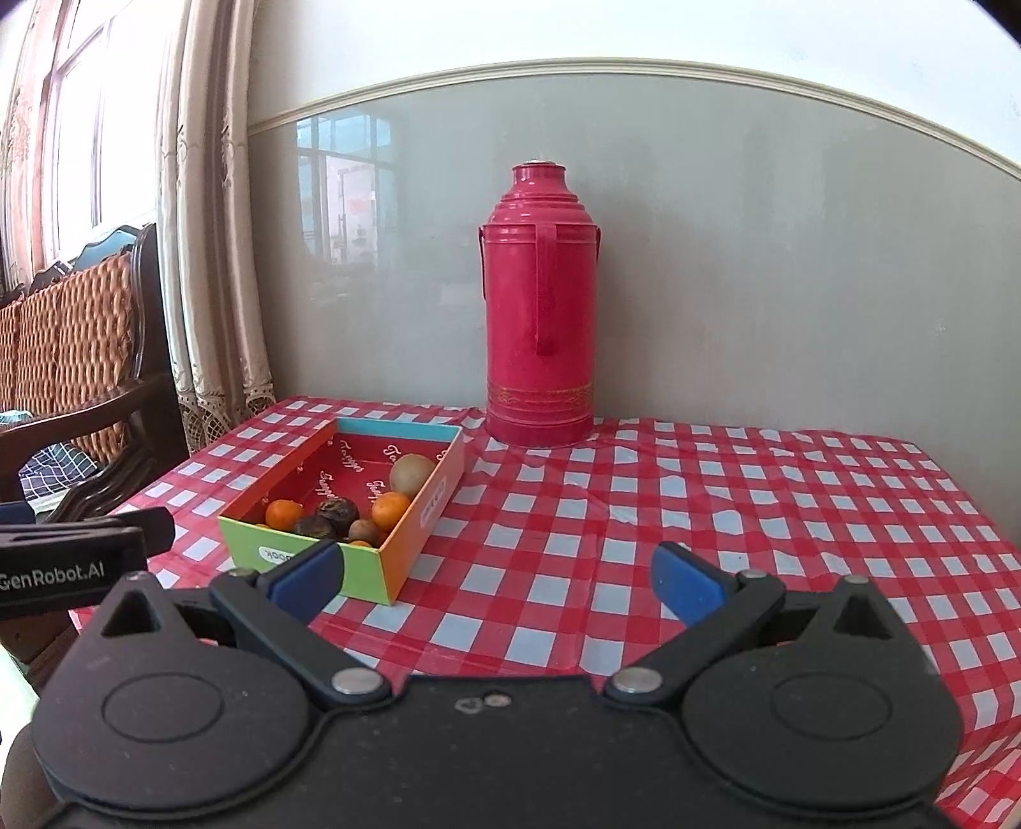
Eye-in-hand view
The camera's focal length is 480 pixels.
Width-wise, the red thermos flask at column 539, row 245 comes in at 5.4 inches.
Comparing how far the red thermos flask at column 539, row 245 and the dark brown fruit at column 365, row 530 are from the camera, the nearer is the dark brown fruit.
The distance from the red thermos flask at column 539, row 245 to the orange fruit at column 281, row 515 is 15.0 inches.
